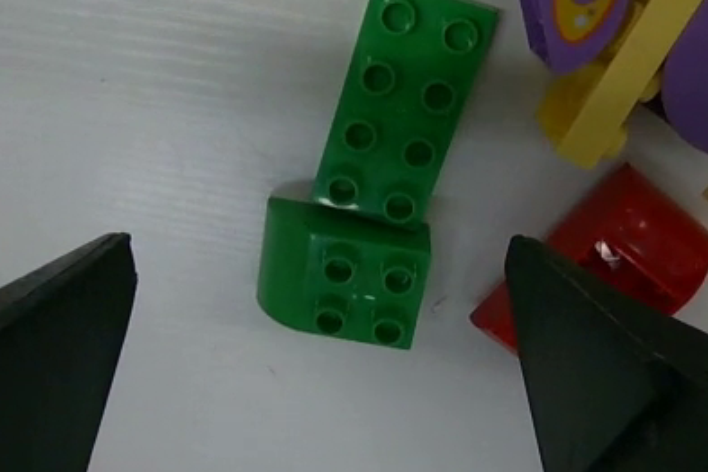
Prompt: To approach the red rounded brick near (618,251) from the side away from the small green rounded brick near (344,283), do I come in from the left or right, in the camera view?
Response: right

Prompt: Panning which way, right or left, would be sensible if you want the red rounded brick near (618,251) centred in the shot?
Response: right

